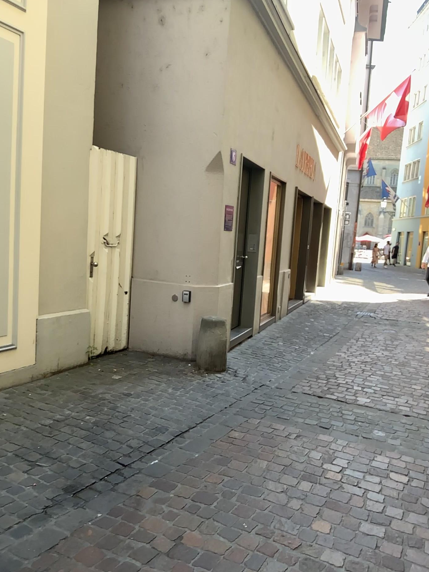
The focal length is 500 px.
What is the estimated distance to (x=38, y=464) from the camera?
2.92 metres

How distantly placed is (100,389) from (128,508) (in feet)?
6.10

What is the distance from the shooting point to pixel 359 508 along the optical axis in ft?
8.76

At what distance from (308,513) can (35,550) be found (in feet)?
4.37

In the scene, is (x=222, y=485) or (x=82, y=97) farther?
(x=82, y=97)

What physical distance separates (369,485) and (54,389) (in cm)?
258

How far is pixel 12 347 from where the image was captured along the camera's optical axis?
4.13 meters

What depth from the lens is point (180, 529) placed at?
2363mm

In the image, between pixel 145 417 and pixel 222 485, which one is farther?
pixel 145 417

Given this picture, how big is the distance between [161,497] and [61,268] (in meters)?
2.62

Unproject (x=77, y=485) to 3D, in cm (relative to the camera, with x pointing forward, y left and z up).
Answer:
(272, 75, -109)

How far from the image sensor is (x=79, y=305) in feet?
16.1

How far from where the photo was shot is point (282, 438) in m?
3.55

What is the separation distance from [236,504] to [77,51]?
402 centimetres

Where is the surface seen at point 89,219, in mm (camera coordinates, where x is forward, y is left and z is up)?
(4953, 1242, 661)

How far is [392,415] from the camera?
4187 mm

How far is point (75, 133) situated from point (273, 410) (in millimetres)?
3063

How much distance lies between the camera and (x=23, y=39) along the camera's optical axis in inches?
155

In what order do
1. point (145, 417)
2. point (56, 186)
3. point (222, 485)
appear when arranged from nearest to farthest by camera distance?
point (222, 485), point (145, 417), point (56, 186)

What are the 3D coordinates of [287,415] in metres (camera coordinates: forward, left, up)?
(4.05, -0.59, -1.05)

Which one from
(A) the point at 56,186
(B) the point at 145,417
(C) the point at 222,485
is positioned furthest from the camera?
(A) the point at 56,186

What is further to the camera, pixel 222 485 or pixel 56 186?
pixel 56 186

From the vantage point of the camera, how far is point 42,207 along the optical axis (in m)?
4.34
